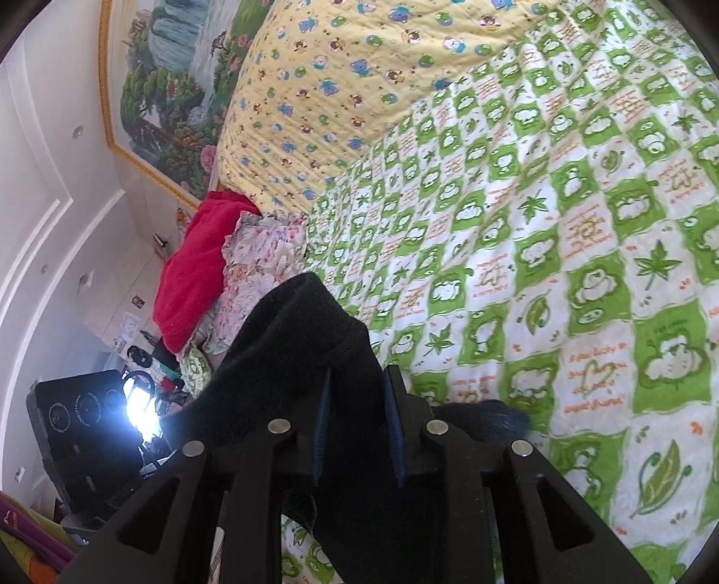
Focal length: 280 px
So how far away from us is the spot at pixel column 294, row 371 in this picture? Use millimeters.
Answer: I'd estimate 116 mm.
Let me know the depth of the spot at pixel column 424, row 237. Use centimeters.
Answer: Somewhere near 31.1 cm.
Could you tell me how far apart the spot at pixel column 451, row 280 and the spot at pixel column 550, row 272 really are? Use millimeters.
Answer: 90 mm or so.
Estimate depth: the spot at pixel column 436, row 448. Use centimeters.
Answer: The depth is 7.0 cm.
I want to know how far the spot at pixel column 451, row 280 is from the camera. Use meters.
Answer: The spot at pixel column 451, row 280 sits about 0.227 m away.
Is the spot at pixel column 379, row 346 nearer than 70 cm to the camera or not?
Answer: Yes.
